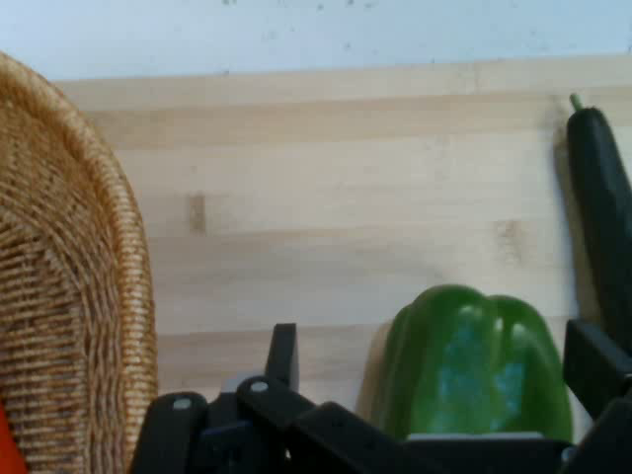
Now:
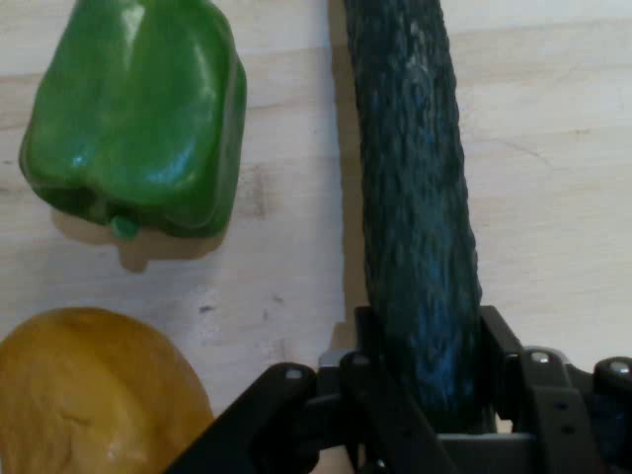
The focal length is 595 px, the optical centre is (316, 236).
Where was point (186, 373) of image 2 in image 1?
out of view
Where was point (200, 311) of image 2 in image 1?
out of view
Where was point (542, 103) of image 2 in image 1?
out of view
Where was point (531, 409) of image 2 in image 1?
on the gripper
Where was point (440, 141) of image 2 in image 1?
out of view
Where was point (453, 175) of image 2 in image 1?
out of view
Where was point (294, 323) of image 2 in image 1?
out of view
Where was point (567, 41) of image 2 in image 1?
out of view
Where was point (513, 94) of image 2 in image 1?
out of view
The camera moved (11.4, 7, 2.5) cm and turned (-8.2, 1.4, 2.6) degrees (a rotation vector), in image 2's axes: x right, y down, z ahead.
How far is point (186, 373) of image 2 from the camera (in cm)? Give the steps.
Same point in image 1: out of view, so can't triangulate
Depth ≈ 19.8 cm
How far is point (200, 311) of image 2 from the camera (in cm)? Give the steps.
Same point in image 1: out of view, so can't triangulate
Depth ≈ 23.4 cm
